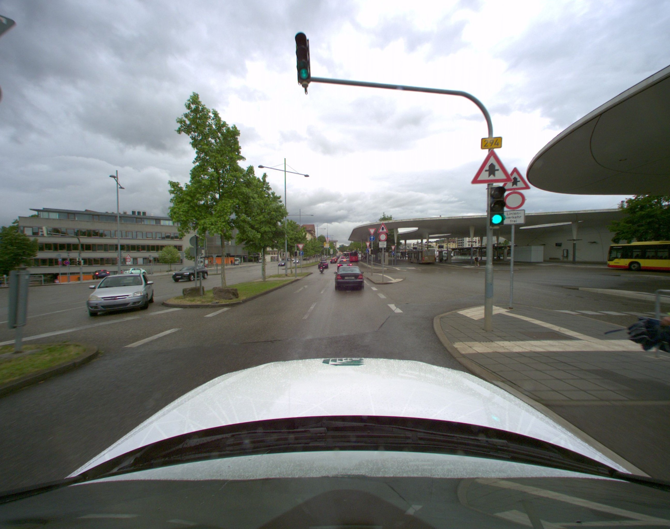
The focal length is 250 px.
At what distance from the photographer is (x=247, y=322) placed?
6828mm

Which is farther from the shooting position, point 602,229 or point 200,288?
point 602,229

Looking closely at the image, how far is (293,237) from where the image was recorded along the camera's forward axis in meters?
30.8

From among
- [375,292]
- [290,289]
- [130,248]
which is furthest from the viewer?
[130,248]

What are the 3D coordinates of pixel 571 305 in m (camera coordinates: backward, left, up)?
(-9.22, -8.52, -1.53)

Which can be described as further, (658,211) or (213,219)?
(658,211)

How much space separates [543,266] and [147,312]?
42.3m

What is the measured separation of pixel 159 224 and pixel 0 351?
75241 millimetres

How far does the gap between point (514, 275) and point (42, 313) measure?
30250mm

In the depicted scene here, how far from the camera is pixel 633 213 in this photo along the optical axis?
2934 centimetres

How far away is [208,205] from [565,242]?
2611 inches

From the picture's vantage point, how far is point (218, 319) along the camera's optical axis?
7.29 meters

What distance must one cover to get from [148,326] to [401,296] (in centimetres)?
900

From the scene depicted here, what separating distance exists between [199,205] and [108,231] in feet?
222

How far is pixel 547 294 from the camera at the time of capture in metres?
11.5

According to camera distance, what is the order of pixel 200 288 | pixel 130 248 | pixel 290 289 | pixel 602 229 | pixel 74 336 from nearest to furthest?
1. pixel 74 336
2. pixel 200 288
3. pixel 290 289
4. pixel 602 229
5. pixel 130 248

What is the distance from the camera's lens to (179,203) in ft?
37.2

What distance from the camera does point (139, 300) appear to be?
9.21 meters

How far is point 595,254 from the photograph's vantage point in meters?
45.7

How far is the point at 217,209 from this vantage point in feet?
36.9

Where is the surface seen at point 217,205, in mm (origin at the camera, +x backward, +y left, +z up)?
(-10907, 5320, 2460)

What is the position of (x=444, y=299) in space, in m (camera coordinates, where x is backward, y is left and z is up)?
(-9.97, -4.17, -1.43)

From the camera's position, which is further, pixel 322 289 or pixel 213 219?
pixel 322 289
